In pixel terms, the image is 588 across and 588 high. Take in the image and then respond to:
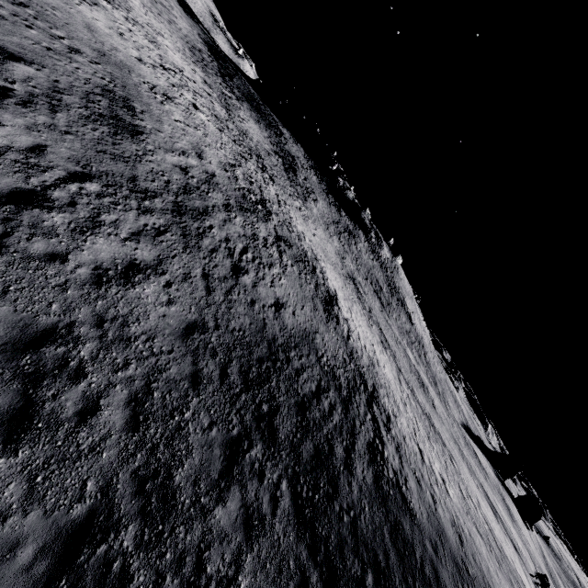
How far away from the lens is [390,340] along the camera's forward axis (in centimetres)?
4516

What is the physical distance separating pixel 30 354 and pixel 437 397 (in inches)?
2485

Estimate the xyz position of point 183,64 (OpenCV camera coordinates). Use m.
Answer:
(-10.90, -22.57, 28.95)

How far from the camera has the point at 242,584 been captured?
6.93 m

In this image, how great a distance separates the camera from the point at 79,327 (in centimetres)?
734

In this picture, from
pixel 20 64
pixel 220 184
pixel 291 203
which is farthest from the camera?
pixel 291 203

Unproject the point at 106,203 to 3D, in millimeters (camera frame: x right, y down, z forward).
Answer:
(-6441, -3102, 10078)

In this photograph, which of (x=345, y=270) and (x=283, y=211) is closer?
(x=283, y=211)

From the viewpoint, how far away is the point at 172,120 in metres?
17.6

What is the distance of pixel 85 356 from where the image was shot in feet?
23.3

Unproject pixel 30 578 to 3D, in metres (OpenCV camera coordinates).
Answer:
(-4.21, 4.55, 4.70)

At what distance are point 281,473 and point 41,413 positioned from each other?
691cm

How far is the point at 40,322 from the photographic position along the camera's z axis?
22.2 ft

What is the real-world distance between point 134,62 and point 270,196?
13889mm

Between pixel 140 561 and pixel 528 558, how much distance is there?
5860cm

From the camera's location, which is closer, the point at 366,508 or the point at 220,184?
the point at 366,508

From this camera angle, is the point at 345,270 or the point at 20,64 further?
the point at 345,270

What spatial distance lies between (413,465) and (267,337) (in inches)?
508

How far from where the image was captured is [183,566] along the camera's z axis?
6273 mm

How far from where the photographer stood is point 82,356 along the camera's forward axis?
7043 mm

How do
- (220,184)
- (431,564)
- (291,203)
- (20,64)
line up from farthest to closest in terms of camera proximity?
1. (291,203)
2. (220,184)
3. (431,564)
4. (20,64)

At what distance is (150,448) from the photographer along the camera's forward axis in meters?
7.06

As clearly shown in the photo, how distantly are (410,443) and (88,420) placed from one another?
19.6m
